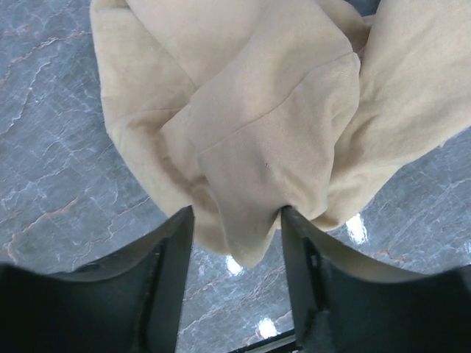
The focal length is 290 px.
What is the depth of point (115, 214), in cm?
23.6
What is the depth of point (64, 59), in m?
0.212
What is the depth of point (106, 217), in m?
0.237
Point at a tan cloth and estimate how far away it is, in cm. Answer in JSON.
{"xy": [247, 108], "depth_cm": 14.4}
